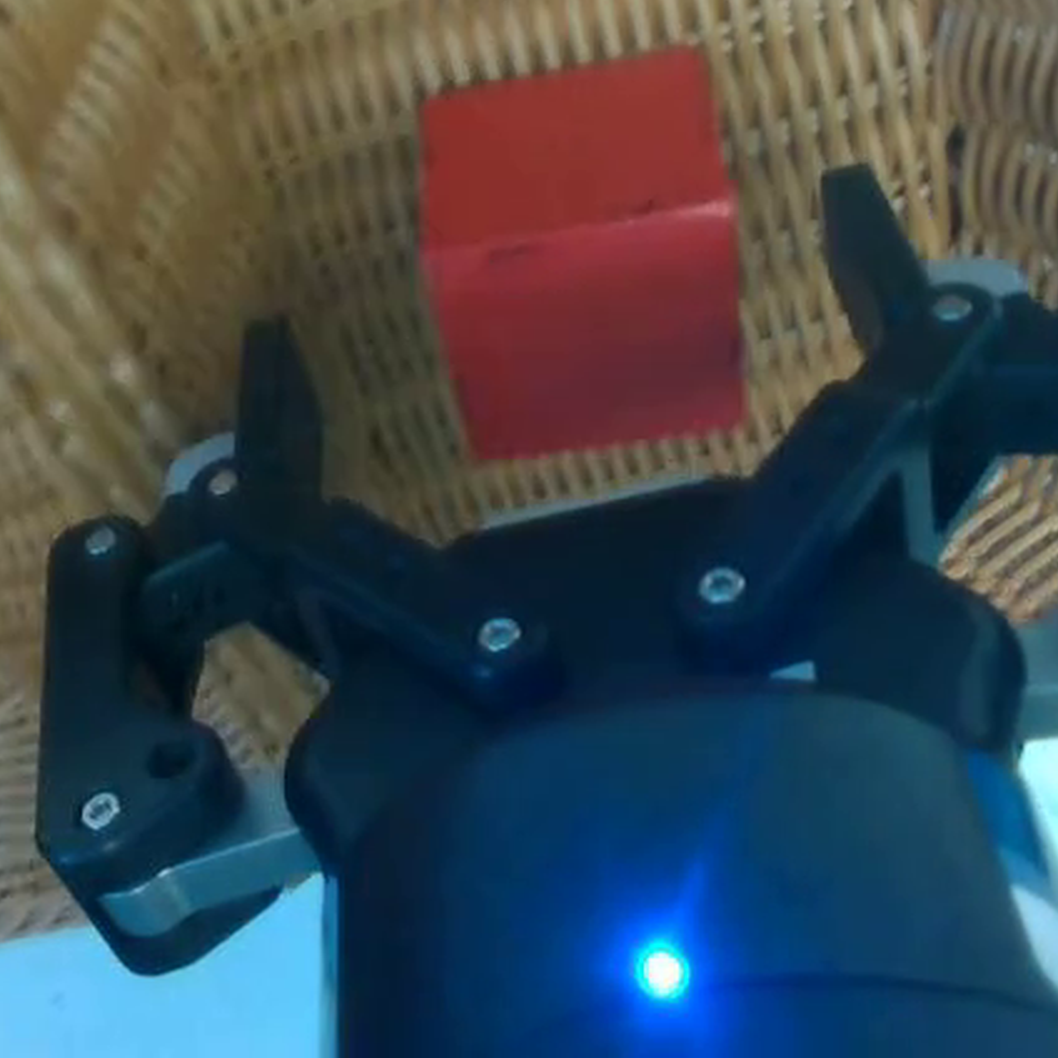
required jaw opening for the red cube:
0.05 m
